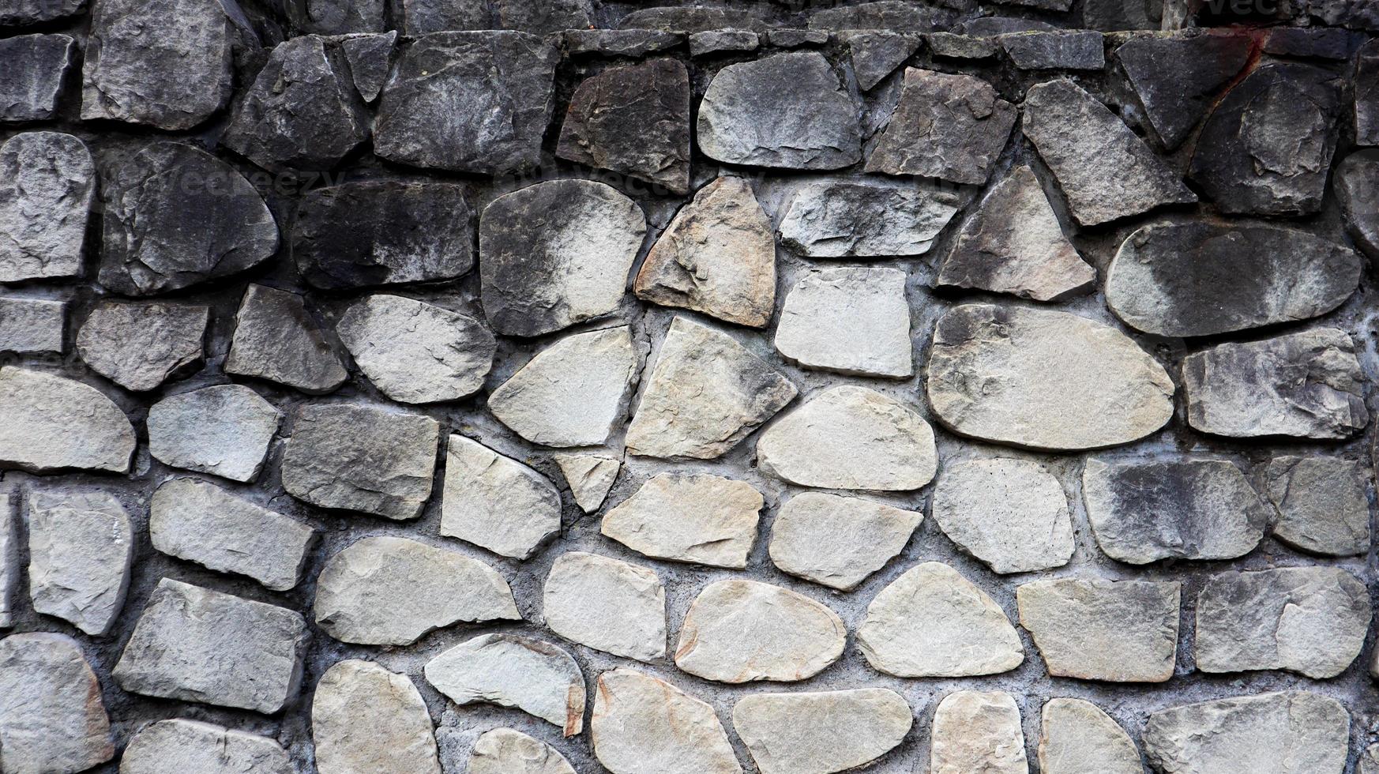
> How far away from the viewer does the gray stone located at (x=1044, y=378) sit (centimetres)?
about 162.4cm
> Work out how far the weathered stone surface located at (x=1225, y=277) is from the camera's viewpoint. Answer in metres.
about 1.607m
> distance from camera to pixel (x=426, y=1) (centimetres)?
about 187.3cm
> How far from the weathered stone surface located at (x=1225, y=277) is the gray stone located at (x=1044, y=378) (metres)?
about 0.298m
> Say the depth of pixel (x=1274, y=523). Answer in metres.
about 1.623m
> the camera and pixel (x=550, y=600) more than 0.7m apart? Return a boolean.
true
